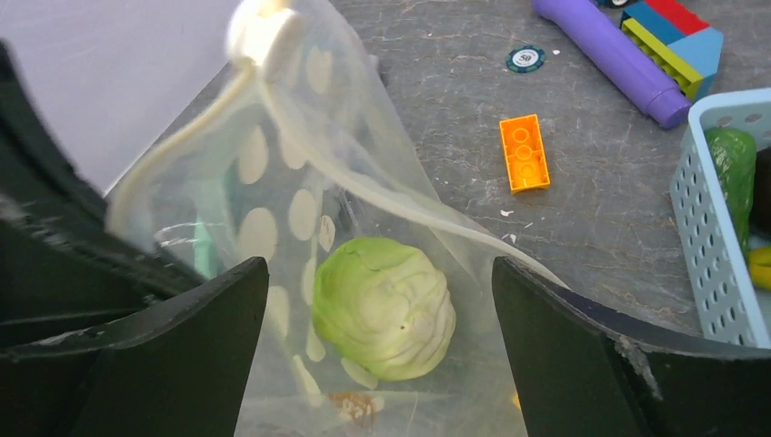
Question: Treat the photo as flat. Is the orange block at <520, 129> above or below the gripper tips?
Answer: above

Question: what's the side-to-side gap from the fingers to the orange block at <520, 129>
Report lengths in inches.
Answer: right 4.7 in

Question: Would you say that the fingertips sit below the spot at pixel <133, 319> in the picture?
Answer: nope

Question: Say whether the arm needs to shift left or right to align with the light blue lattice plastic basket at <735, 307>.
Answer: right

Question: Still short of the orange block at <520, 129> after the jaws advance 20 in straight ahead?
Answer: nope

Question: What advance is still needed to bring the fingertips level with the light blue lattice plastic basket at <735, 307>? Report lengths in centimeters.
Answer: around 1.3 cm

